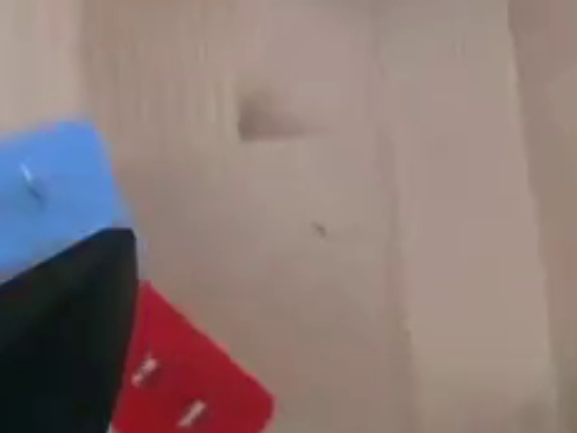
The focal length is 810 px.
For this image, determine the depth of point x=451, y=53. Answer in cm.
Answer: About 26.2 cm
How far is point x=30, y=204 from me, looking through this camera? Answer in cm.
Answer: About 17.9 cm
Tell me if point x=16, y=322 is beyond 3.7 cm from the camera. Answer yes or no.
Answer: Yes
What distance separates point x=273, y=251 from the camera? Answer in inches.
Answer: About 9.6 in
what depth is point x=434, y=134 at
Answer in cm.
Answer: About 25.7 cm
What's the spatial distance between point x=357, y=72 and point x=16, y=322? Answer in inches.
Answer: About 7.6 in
